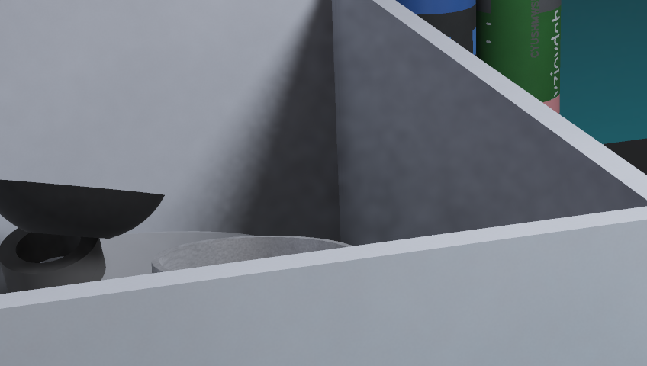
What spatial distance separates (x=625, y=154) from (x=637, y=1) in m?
0.474

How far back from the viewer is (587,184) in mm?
523

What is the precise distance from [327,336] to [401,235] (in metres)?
0.305

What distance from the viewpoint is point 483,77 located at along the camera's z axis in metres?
0.616

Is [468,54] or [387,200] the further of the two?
[387,200]

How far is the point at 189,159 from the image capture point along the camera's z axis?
836 mm

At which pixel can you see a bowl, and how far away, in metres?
(74, 209), 0.699 metres

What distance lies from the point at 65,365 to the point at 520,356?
0.448ft

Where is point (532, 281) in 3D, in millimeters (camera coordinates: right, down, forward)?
(62, 29, 461)

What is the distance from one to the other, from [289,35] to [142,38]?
7.9 cm

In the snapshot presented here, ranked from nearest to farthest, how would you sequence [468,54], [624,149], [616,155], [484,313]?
1. [484,313]
2. [616,155]
3. [468,54]
4. [624,149]

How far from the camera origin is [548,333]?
46.9 cm

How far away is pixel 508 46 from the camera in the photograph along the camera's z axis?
1.009m

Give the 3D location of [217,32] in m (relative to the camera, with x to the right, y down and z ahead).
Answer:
(-0.056, -0.079, 0.817)

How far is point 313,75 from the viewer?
83.9cm

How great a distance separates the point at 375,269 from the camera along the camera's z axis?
1.465 ft

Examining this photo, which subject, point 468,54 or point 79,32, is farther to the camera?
point 79,32

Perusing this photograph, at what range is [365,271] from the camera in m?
0.446
